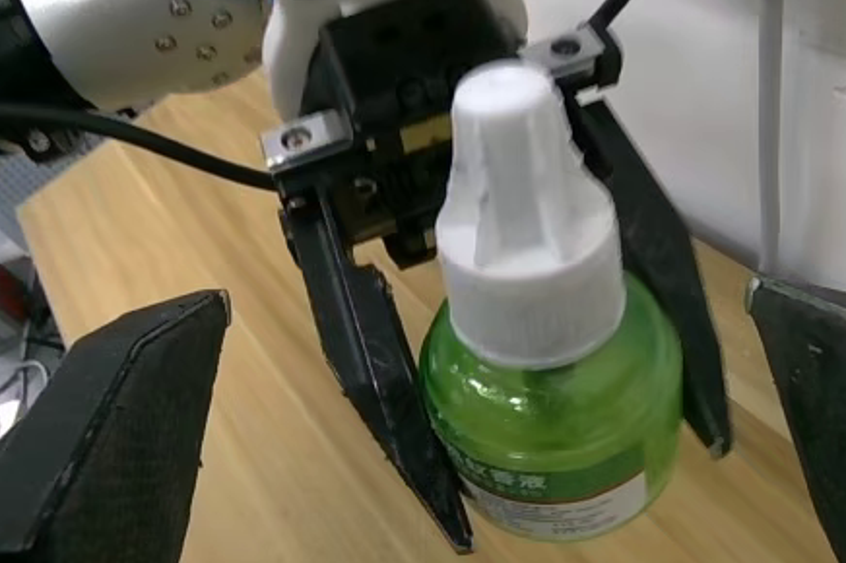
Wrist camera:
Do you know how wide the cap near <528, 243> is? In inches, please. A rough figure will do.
Roughly 1 inch
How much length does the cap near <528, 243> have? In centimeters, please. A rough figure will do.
Roughly 4 centimeters
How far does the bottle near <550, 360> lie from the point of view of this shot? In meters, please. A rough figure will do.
Roughly 0.11 meters
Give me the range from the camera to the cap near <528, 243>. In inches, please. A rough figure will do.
Roughly 4 inches
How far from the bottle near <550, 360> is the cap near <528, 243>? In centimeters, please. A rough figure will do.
Roughly 2 centimeters
